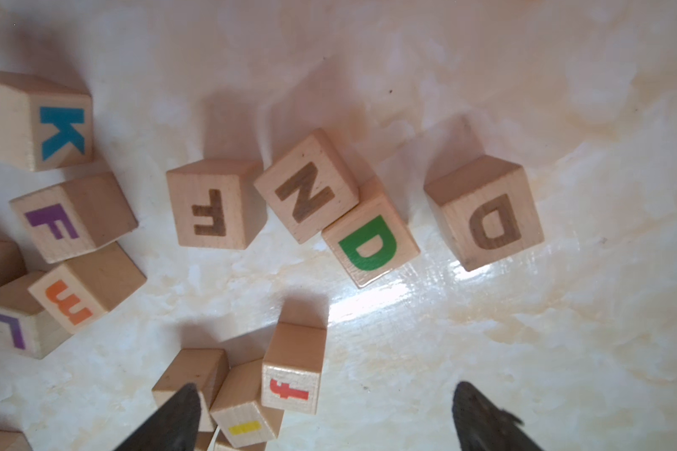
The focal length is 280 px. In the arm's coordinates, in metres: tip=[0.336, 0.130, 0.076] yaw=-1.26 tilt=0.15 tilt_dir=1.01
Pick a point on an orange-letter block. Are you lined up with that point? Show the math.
Orange-letter block: pixel (81, 290)
Spot straight below the gripper: (335, 296)
Error right in the image ≈ -0.118 m
Error up in the image ≈ 0.013 m
Image right, in the arm's axes = (cos(yaw), sin(yaw)) = (cos(-1.26), sin(-1.26)) = (0.306, -0.952)
Image up, in the arm's axes = (-sin(yaw), cos(yaw)) = (0.952, 0.306)
Move = error right × image right + error up × image up = -0.118 × (0.306, -0.952) + 0.013 × (0.952, 0.306) = (-0.024, 0.116) m
Goal = tip + move = (0.336, 0.130) + (-0.024, 0.116) = (0.312, 0.246) m
Distance to move = √((-0.024)² + 0.116²) = 0.118 m
Lined up (within 0.02 m)? 0.118 ≥ 0.02, so no
